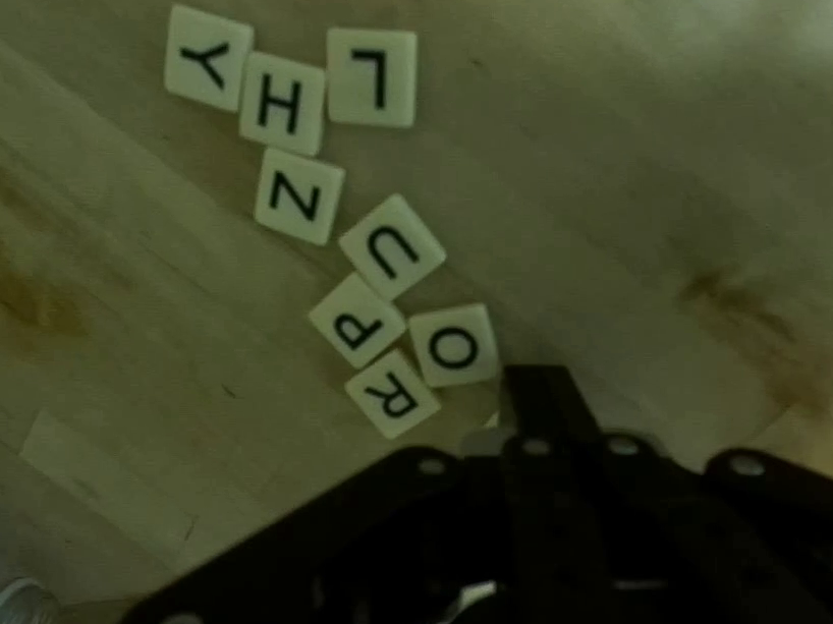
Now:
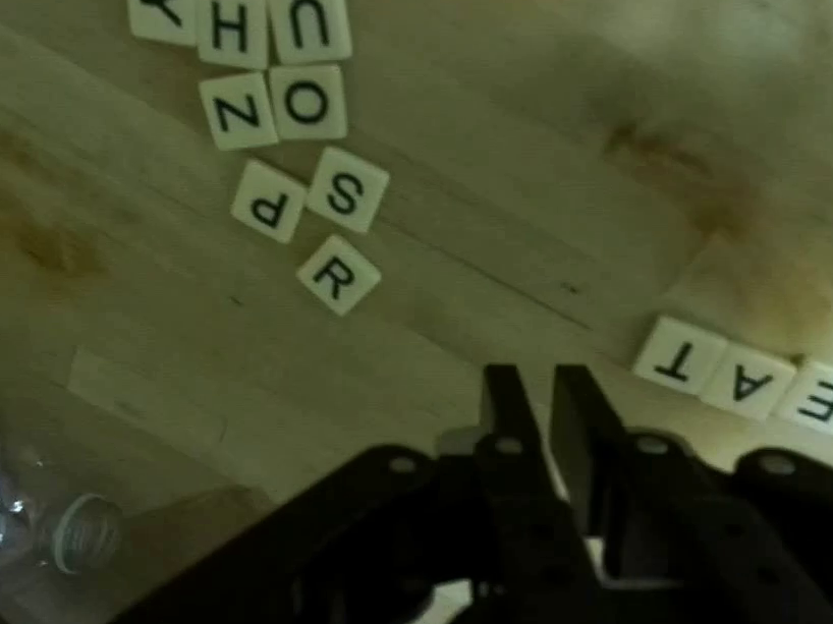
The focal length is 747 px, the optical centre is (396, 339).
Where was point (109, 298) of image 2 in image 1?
[84, 364]
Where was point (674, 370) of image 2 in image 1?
hidden
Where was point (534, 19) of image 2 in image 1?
[623, 144]
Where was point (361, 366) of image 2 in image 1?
hidden
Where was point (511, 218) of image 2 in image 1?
[560, 353]
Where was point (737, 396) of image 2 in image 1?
hidden
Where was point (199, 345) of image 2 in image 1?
[177, 431]
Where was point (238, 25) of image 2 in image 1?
[290, 104]
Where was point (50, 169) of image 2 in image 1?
[41, 215]
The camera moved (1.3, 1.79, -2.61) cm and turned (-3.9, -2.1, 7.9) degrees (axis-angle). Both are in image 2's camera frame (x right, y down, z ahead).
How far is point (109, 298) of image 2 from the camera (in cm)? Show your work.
Same point in image 1: (84, 364)
Lens distortion: small
With the camera's turn undone = (84, 364) rotated by (3.9, 2.1, -7.9) degrees = (119, 353)
Disparity in y = 353 - 298 = 55 px
Pixels from centre = 353 - 339 = 14 px
Depth = (focal length * move down - pixels from centre * move ahead) / disparity = (747 * 1.79 - 14 * (-2.61)) / 55 = (1337.13 - (-36.54)) / 55 = 1373.67 / 55 = 25.0 cm
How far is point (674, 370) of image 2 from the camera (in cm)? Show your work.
Same point in image 1: hidden, so can't triangulate
Estimated depth ~ 20.5 cm
